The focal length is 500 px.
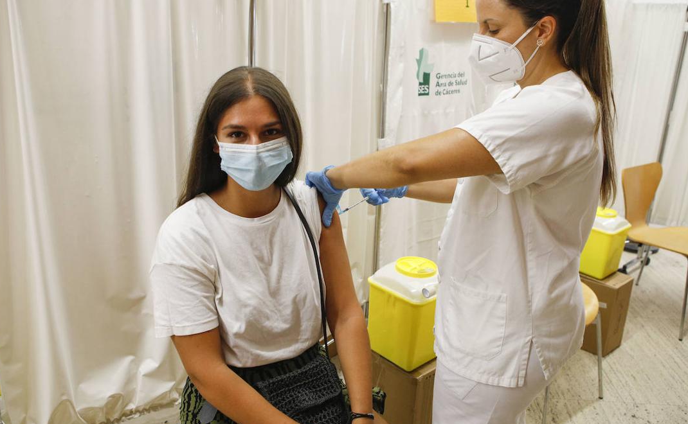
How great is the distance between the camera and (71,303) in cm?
186

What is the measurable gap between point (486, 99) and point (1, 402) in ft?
9.10

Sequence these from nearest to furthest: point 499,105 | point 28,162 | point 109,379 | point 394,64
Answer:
point 499,105
point 28,162
point 109,379
point 394,64

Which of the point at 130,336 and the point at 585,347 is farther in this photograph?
the point at 585,347

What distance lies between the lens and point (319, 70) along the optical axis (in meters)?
2.24

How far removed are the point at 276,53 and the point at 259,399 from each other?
145 centimetres

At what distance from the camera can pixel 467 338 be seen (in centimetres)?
117

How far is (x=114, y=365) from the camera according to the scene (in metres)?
2.02

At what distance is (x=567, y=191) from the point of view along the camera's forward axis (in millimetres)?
1067

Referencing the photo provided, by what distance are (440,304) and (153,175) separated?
3.97ft

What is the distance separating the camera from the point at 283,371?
123 cm

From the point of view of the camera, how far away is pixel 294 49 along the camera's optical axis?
2.14 meters

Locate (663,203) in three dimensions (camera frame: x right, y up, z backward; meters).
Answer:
(2.90, 0.07, -4.51)

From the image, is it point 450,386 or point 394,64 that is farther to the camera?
point 394,64

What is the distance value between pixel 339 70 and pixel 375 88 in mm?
275

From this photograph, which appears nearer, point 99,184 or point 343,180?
point 343,180

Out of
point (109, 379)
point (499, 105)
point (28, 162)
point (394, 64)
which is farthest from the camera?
point (394, 64)

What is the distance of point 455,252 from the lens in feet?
3.91

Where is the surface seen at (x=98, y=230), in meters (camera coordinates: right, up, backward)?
(-0.92, -0.07, -1.85)

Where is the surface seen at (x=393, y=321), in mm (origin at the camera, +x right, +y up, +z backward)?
(180, -401, -1822)

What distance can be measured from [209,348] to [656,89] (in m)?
4.34

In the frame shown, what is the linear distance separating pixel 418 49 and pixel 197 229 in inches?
70.4

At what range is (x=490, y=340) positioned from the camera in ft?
3.71
